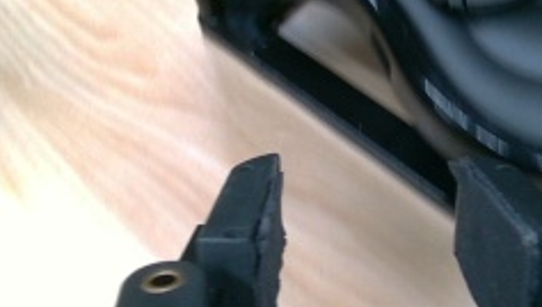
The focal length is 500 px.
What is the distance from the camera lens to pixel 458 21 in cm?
18.3

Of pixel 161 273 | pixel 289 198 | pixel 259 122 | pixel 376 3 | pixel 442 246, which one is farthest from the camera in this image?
pixel 259 122

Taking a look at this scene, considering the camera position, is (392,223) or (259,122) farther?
(259,122)

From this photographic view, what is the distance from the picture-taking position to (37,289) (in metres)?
0.29

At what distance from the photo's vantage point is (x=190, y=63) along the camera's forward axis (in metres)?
0.35

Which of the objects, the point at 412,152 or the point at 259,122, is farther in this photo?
the point at 259,122

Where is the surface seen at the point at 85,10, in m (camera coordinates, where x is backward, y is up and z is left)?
(-0.395, 0.108, 0.139)

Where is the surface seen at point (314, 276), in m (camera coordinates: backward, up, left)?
(-0.265, -0.066, -0.024)

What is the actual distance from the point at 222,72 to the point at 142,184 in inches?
3.63

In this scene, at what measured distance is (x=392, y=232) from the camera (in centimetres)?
26.9

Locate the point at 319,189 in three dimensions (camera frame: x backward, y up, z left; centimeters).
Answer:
(-28.9, -2.1, -2.9)

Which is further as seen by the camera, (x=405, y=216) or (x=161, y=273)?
(x=405, y=216)

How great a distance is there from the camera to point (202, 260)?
74 mm

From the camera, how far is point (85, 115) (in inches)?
13.61

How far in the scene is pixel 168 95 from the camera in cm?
34.2

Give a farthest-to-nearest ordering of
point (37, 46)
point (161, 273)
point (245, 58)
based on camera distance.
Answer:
point (37, 46) > point (245, 58) > point (161, 273)

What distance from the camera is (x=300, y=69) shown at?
1.063 ft

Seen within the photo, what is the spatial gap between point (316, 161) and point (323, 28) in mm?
103

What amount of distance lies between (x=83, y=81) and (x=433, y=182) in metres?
0.25

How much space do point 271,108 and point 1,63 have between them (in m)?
0.21

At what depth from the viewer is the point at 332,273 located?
264 mm

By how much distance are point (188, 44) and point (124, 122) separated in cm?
7.2

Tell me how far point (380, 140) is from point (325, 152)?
0.03 m
